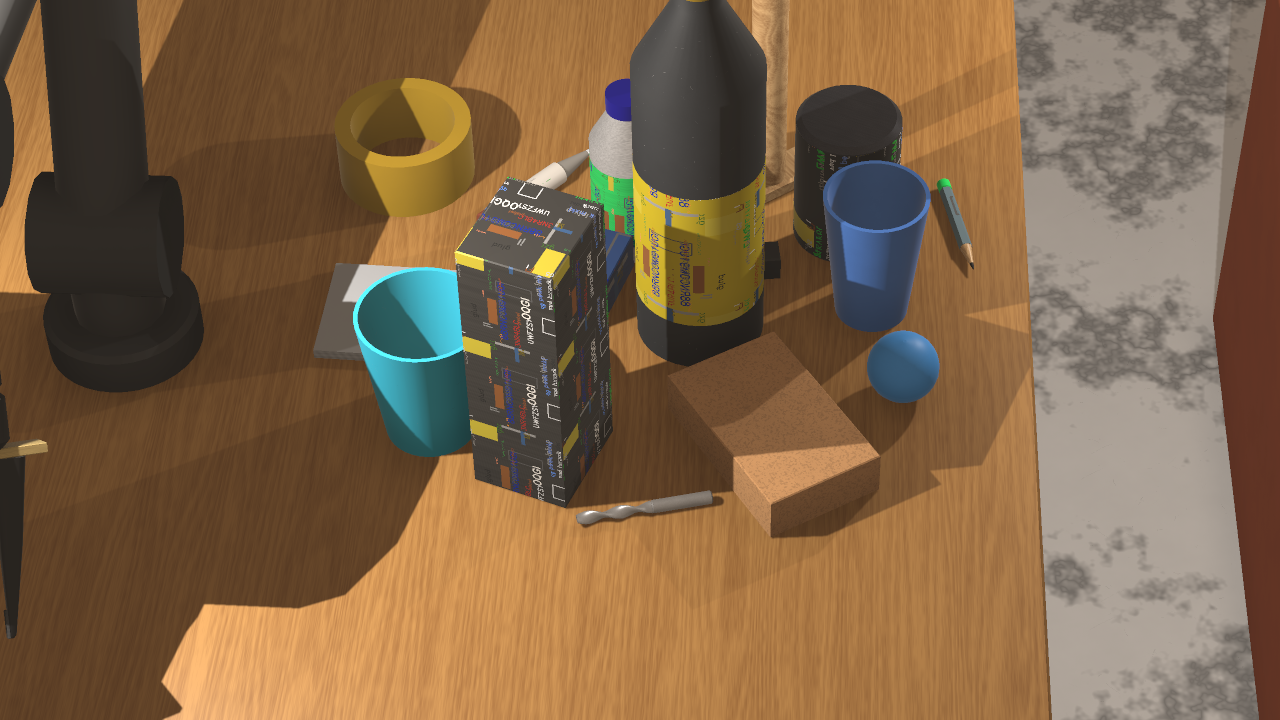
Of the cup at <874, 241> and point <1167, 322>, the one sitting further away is point <1167, 322>.
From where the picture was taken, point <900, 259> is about 6.5 ft away.
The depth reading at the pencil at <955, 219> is 6.9 ft.
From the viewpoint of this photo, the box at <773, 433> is 6.3 ft away.
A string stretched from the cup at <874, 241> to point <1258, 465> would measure 2.6 ft.
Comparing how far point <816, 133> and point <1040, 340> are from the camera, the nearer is point <816, 133>.
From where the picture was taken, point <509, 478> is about 6.3 ft away.
